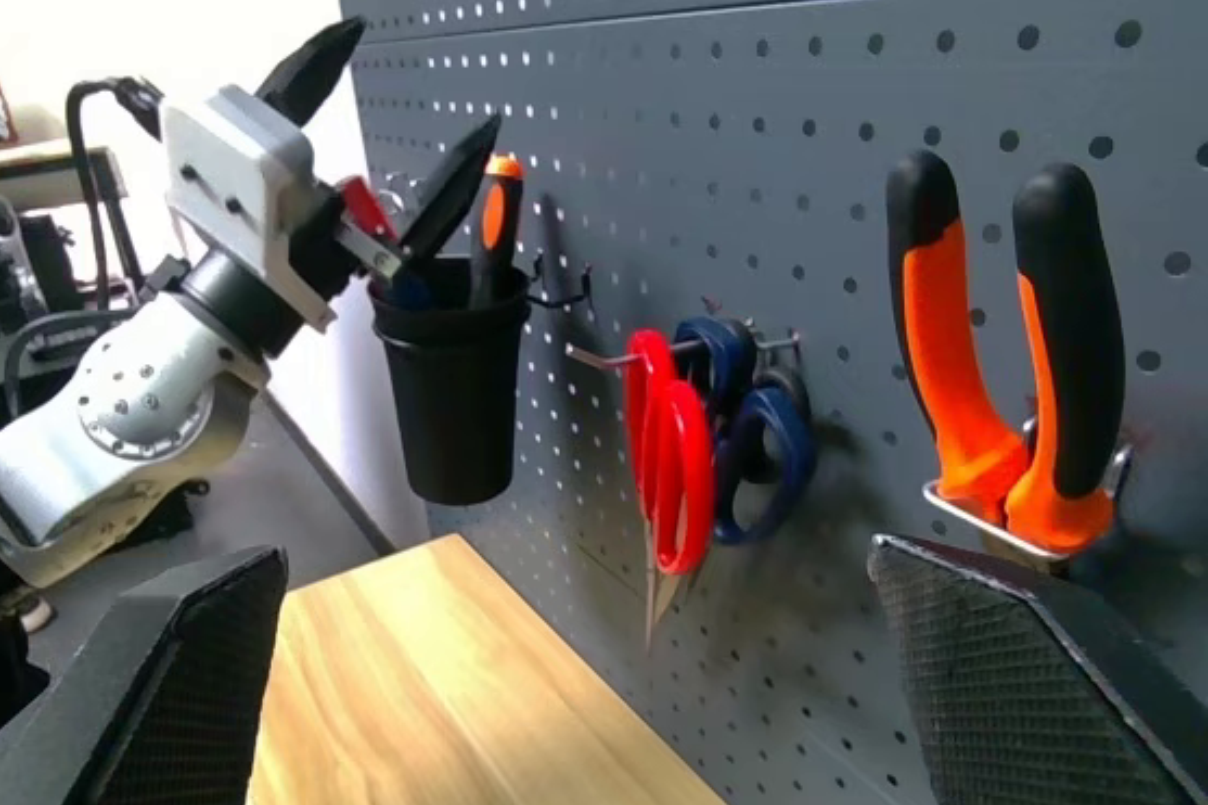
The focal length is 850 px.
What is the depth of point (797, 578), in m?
0.359
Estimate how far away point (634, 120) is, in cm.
35.1
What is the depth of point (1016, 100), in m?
0.213
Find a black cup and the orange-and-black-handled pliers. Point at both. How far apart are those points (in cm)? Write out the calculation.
Black cup: pixel (454, 354), depth ≈ 41.7 cm
Orange-and-black-handled pliers: pixel (1046, 497), depth ≈ 20.1 cm
Gap in the image plane ≈ 17.0 cm
Depth gap = 41.7 - 20.1 = 21.6 cm
Straight-line distance = √(gap in the image plane² + depth gap²) = √(17.0² + 21.6²) = 27.5 cm
